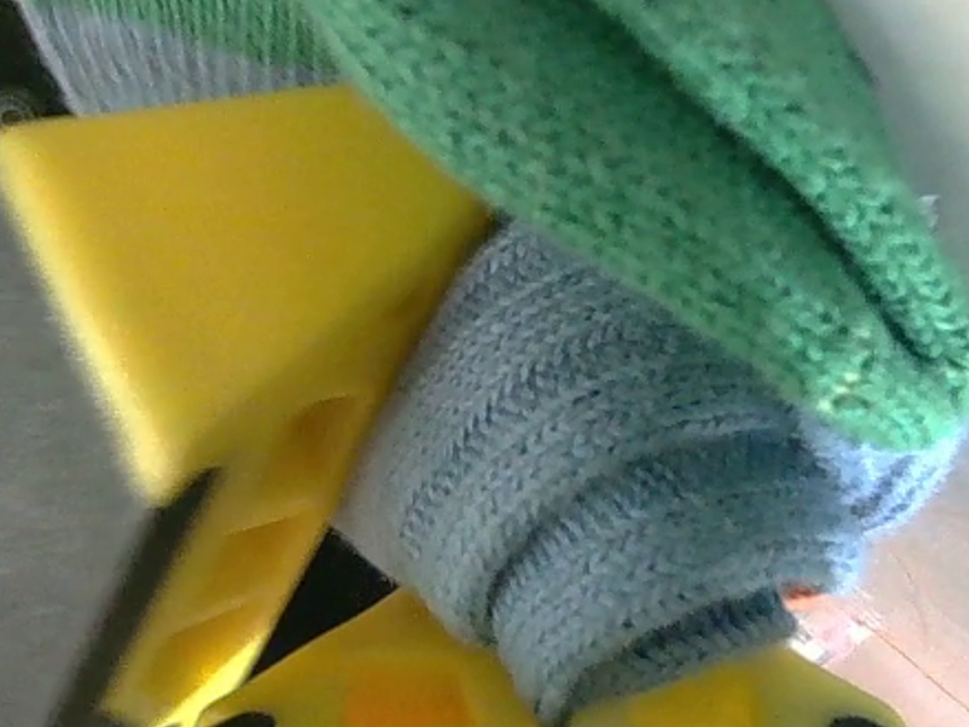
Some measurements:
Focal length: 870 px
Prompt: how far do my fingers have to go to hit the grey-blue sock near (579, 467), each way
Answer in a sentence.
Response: Reaching the grey-blue sock near (579, 467) means the fingers travel 0.1 inches right, 1.4 inches up and 0.8 inches back.

